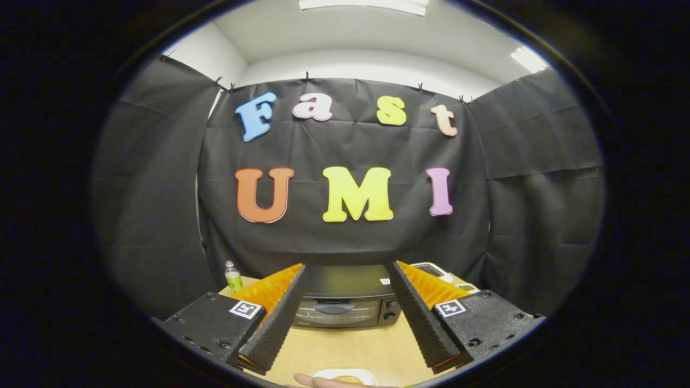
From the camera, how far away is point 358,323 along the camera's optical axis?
396mm

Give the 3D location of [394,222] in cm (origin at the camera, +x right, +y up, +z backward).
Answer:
(22.1, -12.1, -84.2)

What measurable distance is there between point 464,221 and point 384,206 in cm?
54.1

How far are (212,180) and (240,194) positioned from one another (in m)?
0.207

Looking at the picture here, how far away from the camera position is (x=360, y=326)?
0.402 metres

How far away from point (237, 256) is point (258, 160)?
585mm

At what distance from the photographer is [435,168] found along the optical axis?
89.2 cm

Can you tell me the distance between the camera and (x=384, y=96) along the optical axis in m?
0.943

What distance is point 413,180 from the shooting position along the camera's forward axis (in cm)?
89.0

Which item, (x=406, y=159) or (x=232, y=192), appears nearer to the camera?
(x=232, y=192)

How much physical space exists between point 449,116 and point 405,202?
83.9 centimetres

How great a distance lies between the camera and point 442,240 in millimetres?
874

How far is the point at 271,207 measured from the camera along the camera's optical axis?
0.790 m

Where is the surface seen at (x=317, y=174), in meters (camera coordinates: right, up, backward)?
(-0.157, 0.149, -0.848)

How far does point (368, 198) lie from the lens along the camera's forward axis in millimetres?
856

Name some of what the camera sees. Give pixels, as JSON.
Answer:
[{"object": "table", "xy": [372, 350]}]

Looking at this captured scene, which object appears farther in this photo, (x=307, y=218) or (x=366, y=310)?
(x=307, y=218)

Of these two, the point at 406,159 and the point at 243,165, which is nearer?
the point at 243,165
